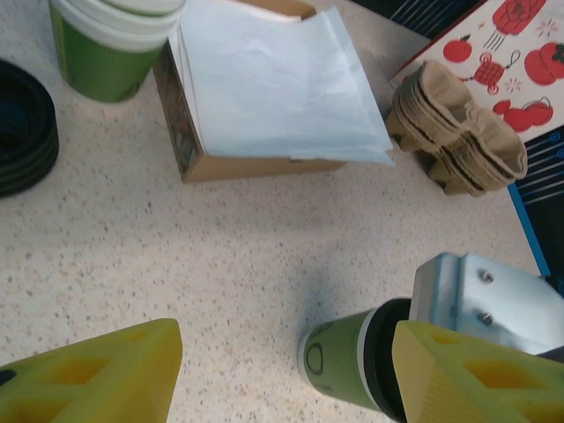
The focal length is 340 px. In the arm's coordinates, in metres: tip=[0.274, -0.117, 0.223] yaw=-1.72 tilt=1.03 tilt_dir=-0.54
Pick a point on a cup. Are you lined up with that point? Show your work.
Cup: pixel (345, 352)
Going straight down, the gripper lands at: (135, 357)
Error right in the picture ≈ 0.136 m
Error up in the picture ≈ 0.005 m
Picture right, in the arm's axes = (cos(yaw), sin(yaw)) = (cos(-1.72), sin(-1.72)) = (-0.149, -0.989)
Picture up, in the arm's axes = (-sin(yaw), cos(yaw)) = (0.989, -0.149)
Move = error right · picture right + error up · picture up = 0.136 · (-0.149, -0.989) + 0.005 · (0.989, -0.149) = (-0.015, -0.135) m
Target = tip + move = (0.274, -0.117) + (-0.015, -0.135) = (0.259, -0.252) m
Distance to move = √((-0.015)² + (-0.135)²) = 0.136 m
Lined up (within 0.02 m)? 0.136 ≥ 0.02, so no
